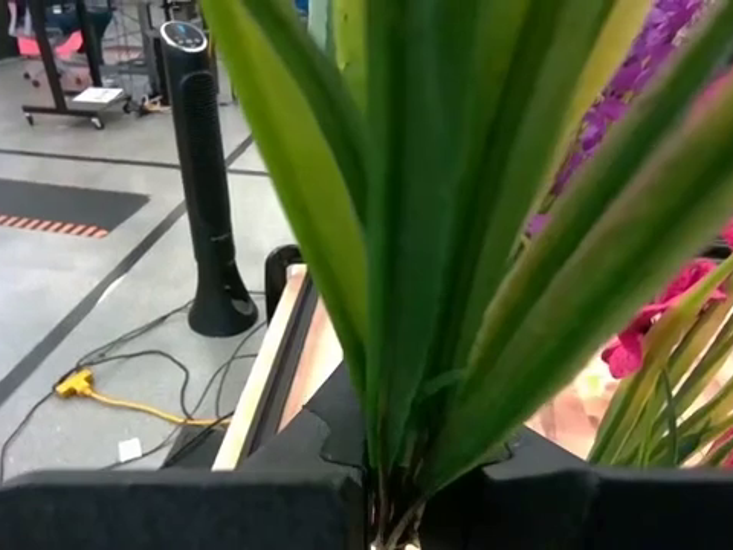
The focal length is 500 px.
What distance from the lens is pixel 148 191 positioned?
2.695 meters

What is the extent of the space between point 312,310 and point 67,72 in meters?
4.227

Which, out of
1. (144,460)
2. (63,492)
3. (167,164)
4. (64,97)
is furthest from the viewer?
(64,97)

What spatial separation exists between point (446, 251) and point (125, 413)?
1.636 metres

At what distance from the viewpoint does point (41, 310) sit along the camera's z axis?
182.9 centimetres

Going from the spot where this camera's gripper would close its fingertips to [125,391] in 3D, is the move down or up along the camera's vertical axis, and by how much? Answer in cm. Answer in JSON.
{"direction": "down", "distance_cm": 35.2}

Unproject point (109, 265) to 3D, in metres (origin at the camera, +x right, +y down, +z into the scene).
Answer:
(-1.127, -0.043, 2.102)

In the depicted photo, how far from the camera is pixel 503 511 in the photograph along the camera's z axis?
1.96 inches

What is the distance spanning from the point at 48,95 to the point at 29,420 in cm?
345.3

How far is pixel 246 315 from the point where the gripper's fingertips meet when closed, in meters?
1.737

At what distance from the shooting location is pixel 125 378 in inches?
62.05

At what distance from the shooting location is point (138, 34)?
394.1cm

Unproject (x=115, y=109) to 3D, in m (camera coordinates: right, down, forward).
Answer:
(-1.924, -1.267, 3.679)

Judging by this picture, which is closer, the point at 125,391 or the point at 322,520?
the point at 322,520

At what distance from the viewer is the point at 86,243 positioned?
87.92 inches

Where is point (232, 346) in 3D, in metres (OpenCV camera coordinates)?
(-0.475, 0.251, 1.727)

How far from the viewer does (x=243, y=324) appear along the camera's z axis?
70.13 inches

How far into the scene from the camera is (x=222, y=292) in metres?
1.719

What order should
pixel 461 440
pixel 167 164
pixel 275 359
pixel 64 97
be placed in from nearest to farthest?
pixel 461 440, pixel 275 359, pixel 167 164, pixel 64 97

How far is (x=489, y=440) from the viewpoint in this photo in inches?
2.52

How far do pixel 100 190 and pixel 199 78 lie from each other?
5.567ft

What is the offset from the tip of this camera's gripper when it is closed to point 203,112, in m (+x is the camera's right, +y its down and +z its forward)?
(-0.470, -0.484, 1.281)

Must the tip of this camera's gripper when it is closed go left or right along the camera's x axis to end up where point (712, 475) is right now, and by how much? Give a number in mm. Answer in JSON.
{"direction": "right", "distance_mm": 20}

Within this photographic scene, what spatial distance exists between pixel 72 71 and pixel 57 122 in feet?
1.700

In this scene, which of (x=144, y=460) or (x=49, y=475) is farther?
(x=144, y=460)

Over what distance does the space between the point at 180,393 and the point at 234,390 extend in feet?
0.551

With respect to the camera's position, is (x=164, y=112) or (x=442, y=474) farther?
(x=164, y=112)
